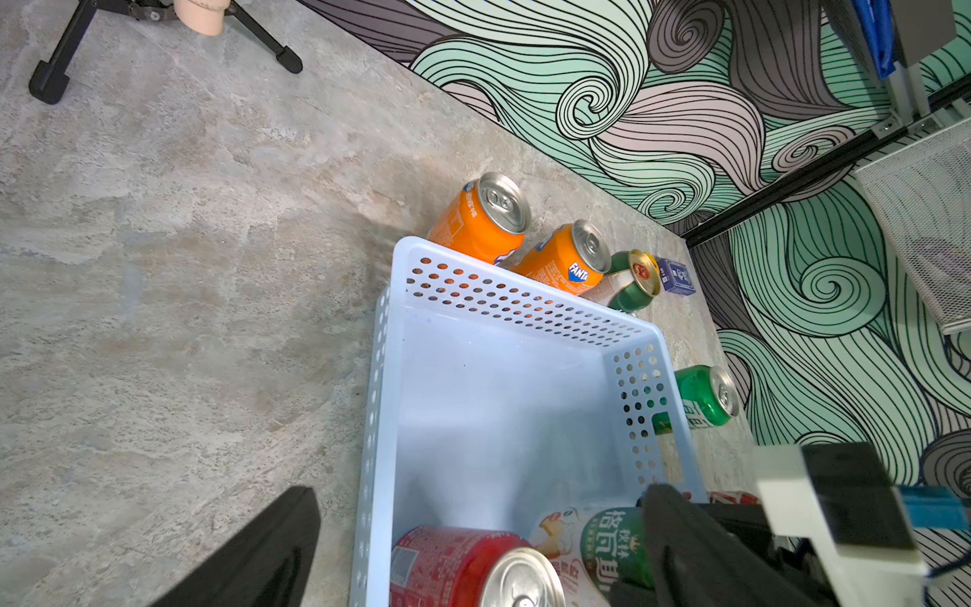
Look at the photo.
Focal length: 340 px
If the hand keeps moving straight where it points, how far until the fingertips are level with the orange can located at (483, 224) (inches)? 7.8 in
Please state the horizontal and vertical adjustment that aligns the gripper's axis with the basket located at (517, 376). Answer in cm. 4.1 cm right, then 13.3 cm down
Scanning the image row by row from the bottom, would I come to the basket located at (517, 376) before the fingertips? no
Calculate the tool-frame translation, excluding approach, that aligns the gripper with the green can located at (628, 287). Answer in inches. 6.2 in right, then 2.2 in down
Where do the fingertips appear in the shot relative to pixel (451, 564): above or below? above
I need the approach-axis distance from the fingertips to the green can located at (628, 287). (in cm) 26.8 cm
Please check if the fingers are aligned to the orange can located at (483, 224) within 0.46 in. no
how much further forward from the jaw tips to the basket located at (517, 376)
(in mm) 228 mm
